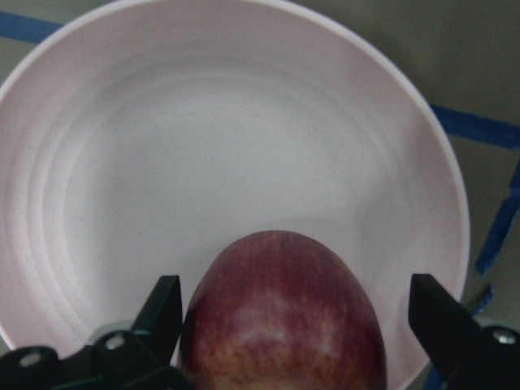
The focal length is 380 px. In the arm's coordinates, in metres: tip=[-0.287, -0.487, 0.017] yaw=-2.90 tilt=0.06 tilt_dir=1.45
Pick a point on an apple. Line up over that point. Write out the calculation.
Apple: pixel (280, 317)
Where the gripper would land: (294, 285)
Error right in the image ≈ -0.006 m
Error up in the image ≈ 0.011 m (measured in the arm's xy plane; from this camera angle, the point appears below the landing spot)
Image right, in the arm's axes = (cos(yaw), sin(yaw)) = (cos(-2.90), sin(-2.90)) = (-0.971, -0.239)
Image up, in the arm's axes = (-sin(yaw), cos(yaw)) = (0.239, -0.971)
Move = error right · image right + error up · image up = -0.006 · (-0.971, -0.239) + 0.011 · (0.239, -0.971) = (0.008, -0.009) m
Target = tip + move = (-0.287, -0.487) + (0.008, -0.009) = (-0.279, -0.496) m
Distance to move = √(0.008² + (-0.009)²) = 0.012 m
Lined up already (within 0.02 m)? 0.012 < 0.02, so yes
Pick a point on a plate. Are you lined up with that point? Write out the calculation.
Plate: pixel (172, 129)
Where the gripper would land: (294, 285)
Error right in the image ≈ -0.050 m
Error up in the image ≈ 0.064 m
Image right, in the arm's axes = (cos(yaw), sin(yaw)) = (cos(-2.90), sin(-2.90)) = (-0.971, -0.239)
Image up, in the arm's axes = (-sin(yaw), cos(yaw)) = (0.239, -0.971)
Move = error right · image right + error up · image up = -0.050 · (-0.971, -0.239) + 0.064 · (0.239, -0.971) = (0.064, -0.050) m
Target = tip + move = (-0.287, -0.487) + (0.064, -0.050) = (-0.223, -0.537) m
Distance to move = √(0.064² + (-0.050)²) = 0.081 m
Lined up (within 0.02 m)? 0.081 ≥ 0.02, so no
